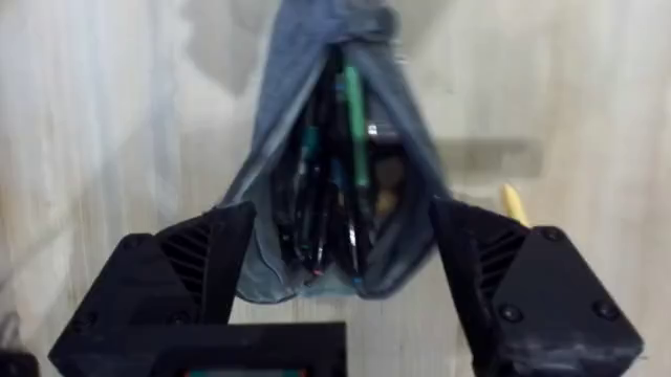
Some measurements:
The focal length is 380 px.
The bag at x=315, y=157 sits 26.5 centimeters from the camera.
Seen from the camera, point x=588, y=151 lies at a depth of 28.0 centimeters.
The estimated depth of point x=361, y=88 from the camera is 21.9 centimeters.
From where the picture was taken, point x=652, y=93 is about 27.0 centimeters away.
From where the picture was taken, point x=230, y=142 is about 30.7 centimeters away.
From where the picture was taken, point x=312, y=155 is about 26.5 centimeters away.
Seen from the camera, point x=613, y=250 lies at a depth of 28.9 centimeters.
